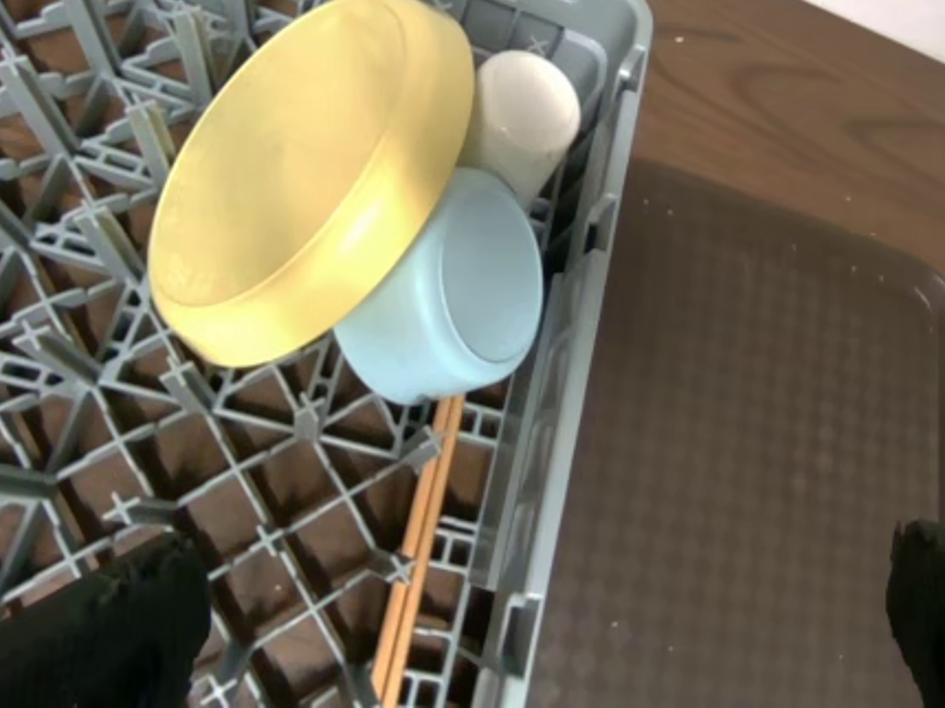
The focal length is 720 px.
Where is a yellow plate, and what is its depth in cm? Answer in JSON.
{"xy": [317, 159], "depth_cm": 27.4}
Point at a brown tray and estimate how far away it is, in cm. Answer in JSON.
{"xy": [770, 443], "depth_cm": 45.2}
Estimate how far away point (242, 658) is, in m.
0.33
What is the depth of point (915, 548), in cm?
9.1
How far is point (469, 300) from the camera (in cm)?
31.3
